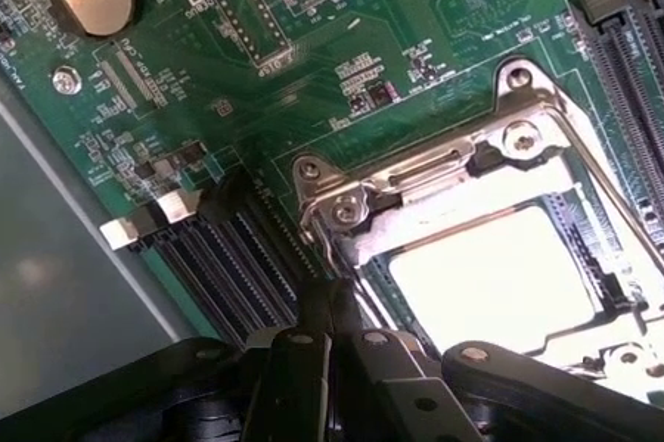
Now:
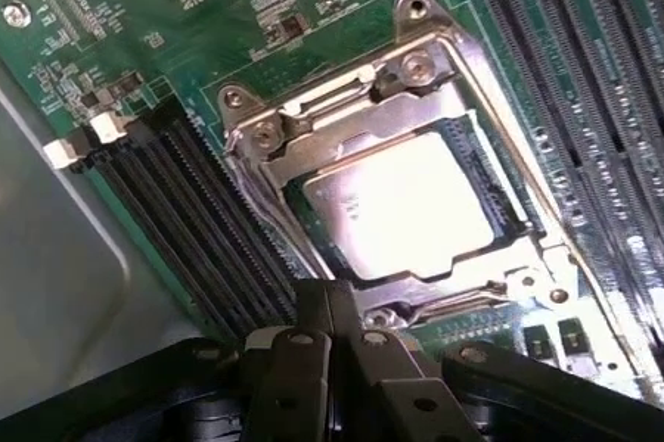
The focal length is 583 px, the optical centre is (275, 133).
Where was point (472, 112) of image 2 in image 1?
[579, 186]
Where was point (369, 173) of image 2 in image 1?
[460, 247]
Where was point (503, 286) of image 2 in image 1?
[600, 362]
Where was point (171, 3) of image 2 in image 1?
[245, 70]
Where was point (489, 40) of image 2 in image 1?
[595, 109]
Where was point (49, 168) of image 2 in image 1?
[101, 248]
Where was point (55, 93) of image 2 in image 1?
[105, 163]
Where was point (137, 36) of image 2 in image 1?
[203, 104]
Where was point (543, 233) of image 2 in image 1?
[645, 306]
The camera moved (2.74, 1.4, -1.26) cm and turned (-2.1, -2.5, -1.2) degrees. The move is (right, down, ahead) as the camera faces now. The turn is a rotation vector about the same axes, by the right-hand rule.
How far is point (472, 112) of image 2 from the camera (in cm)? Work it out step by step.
Same point in image 1: (579, 186)
Lens distortion: small
Corrected for the turn = (579, 186) rotated by (2.1, 2.5, 1.2) degrees = (610, 172)
Parallax in x = 610 - 472 = 138 px
Pixels from centre = 610 - 275 = 335 px
Depth = (focal length × move right - pixels from centre × move ahead) / parallax = (583 × 2.74 - 335 × (-1.26)) / 138 = (1597.42 - (-422.1)) / 138 = 2019.52 / 138 = 14.6 cm
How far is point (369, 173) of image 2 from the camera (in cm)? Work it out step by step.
Same point in image 1: (460, 247)
Lens distortion: small
Corrected for the turn = (460, 247) rotated by (2.1, 2.5, 1.2) degrees = (485, 231)
Parallax in x = 485 - 369 = 116 px
Pixels from centre = 485 - 275 = 210 px
Depth = (focal length × move right - pixels from centre × move ahead) / parallax = (583 × 2.74 - 210 × (-1.26)) / 116 = (1597.42 - (-264.6)) / 116 = 1862.02 / 116 = 16.1 cm
